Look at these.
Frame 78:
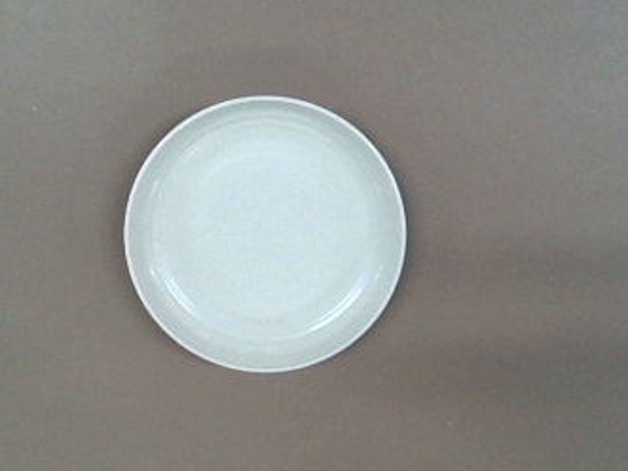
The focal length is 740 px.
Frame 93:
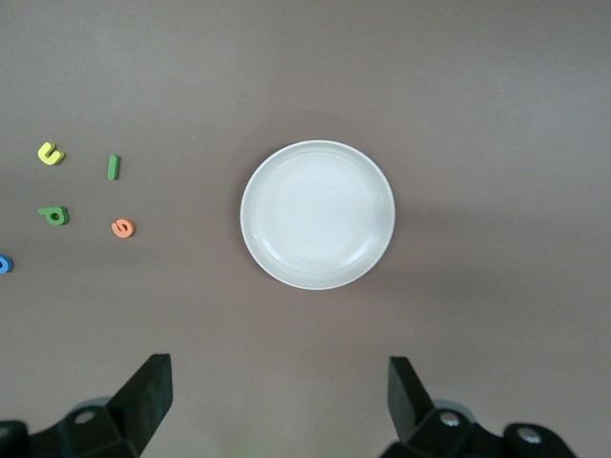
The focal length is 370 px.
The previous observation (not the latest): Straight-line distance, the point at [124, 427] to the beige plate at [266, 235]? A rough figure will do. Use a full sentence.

The point at [124, 427] and the beige plate at [266, 235] sit about 19 centimeters from each other.

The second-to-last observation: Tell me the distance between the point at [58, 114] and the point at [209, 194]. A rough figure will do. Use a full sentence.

Measured in 3D, the distance from the point at [58, 114] to the point at [209, 194] is 12 centimeters.

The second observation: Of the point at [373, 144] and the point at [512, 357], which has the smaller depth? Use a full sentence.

Comparing how far the point at [373, 144] and the point at [512, 357] are from the camera, the nearer is the point at [373, 144].

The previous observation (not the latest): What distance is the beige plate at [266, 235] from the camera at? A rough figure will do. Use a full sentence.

The range from the camera to the beige plate at [266, 235] is 54 centimeters.

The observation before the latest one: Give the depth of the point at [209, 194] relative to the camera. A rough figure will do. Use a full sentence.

Measured from the camera, the point at [209, 194] is 53 centimeters away.

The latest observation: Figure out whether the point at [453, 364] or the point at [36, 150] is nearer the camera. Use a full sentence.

Between the point at [36, 150] and the point at [453, 364], the one more in the foreground is the point at [36, 150].

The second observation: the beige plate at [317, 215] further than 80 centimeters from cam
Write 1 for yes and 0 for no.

0

